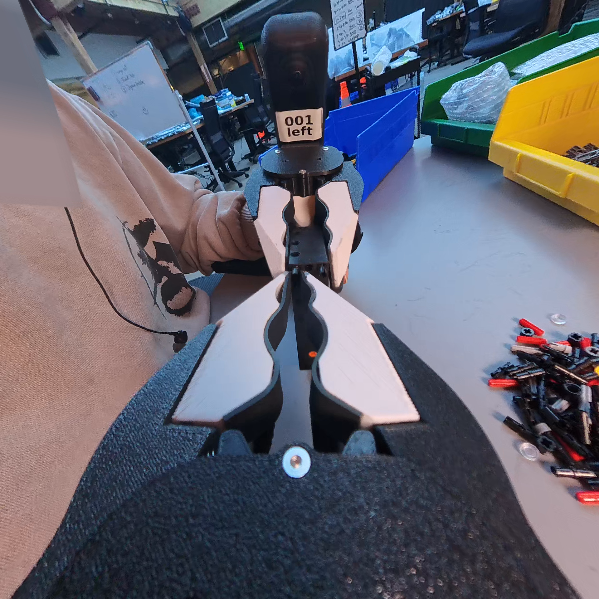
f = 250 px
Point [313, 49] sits 0.165 meters from the camera.
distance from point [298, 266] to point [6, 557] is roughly 0.203 meters
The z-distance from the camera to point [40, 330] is 0.162 meters.
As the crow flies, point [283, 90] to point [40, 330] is 0.236 meters.
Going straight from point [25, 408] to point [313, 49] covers 0.282 meters.
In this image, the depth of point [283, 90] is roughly 0.188 meters.
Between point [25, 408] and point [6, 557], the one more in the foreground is point [6, 557].
